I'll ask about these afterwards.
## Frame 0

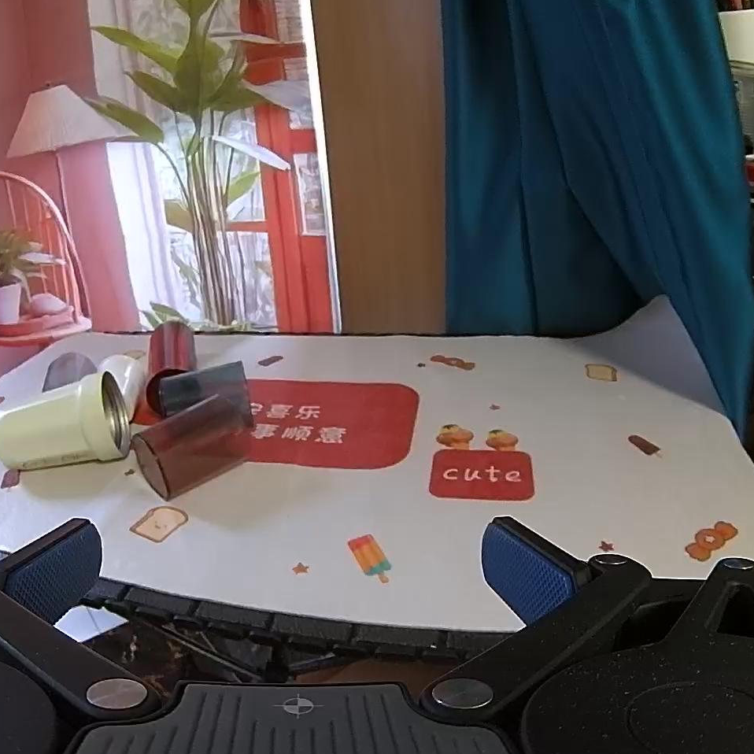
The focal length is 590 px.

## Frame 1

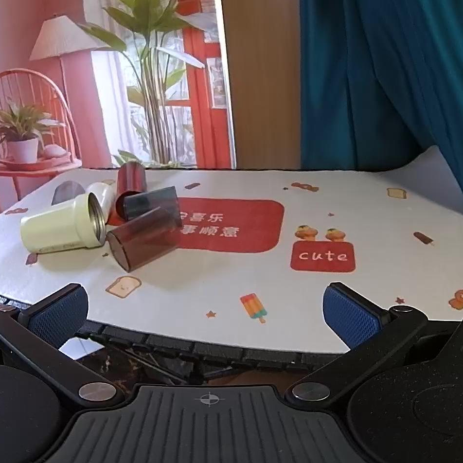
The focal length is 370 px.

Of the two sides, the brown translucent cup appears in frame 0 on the left.
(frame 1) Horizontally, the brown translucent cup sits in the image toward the left.
